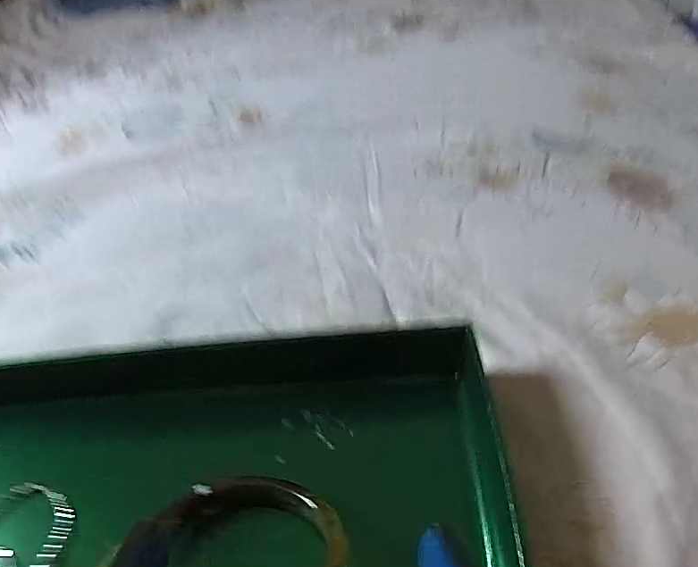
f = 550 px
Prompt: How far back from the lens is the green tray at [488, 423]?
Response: 19.4 cm

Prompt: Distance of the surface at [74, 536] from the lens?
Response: 18.9 cm

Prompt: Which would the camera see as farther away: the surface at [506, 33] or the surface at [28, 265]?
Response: the surface at [506, 33]

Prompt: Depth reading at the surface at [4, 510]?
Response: 19.7 cm

